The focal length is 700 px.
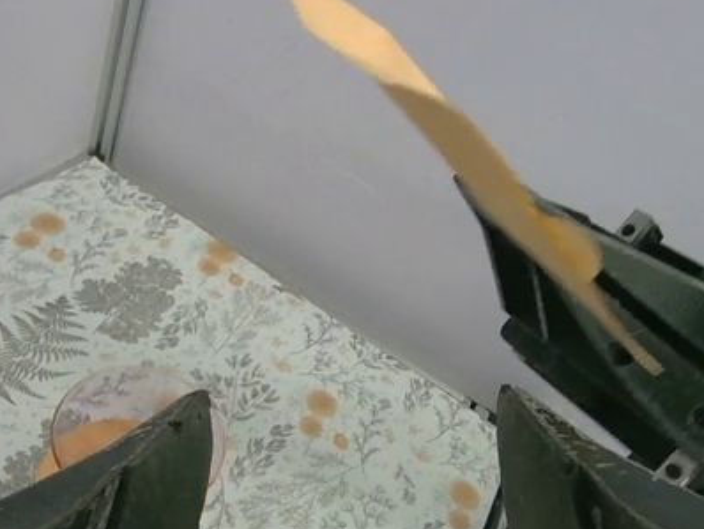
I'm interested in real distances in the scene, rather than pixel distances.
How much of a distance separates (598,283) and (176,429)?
168 millimetres

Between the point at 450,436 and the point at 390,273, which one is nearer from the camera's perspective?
the point at 450,436

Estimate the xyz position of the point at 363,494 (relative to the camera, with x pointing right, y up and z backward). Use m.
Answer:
(0.013, -0.256, -0.755)

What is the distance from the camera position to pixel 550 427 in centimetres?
11.5

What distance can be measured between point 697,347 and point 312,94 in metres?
0.71

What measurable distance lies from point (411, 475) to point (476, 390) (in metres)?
0.23

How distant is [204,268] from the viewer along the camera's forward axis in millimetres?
917

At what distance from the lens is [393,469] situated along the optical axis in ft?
2.61

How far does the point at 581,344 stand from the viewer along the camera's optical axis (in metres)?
0.27

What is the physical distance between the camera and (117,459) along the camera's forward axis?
0.10 m

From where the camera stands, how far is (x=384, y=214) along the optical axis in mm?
918

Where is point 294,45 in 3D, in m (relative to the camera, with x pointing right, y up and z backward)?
(-0.069, 0.263, -0.857)

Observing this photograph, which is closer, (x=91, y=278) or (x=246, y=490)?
(x=246, y=490)

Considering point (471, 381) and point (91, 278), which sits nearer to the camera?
point (91, 278)

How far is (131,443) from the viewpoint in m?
0.11

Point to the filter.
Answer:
(439, 117)

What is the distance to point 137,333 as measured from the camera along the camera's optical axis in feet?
2.61

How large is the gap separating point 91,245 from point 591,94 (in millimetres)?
613
